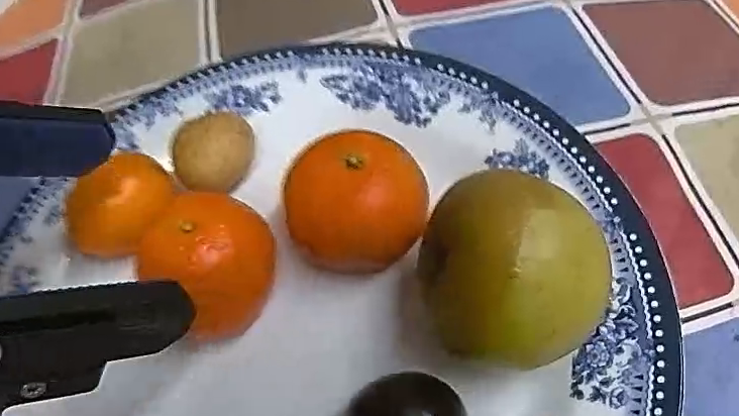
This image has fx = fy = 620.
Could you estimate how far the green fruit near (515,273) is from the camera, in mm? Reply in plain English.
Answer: The green fruit near (515,273) is at a depth of 131 mm.
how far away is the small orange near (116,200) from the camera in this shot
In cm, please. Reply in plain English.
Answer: The depth of the small orange near (116,200) is 17.1 cm.
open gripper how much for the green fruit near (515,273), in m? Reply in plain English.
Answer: Measured across, the green fruit near (515,273) comes to 0.046 m.
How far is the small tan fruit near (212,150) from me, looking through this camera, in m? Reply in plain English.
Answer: The distance from the camera to the small tan fruit near (212,150) is 0.182 m.
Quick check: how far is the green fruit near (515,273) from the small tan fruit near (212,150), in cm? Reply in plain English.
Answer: As the crow flies, the green fruit near (515,273) to the small tan fruit near (212,150) is 10.5 cm.
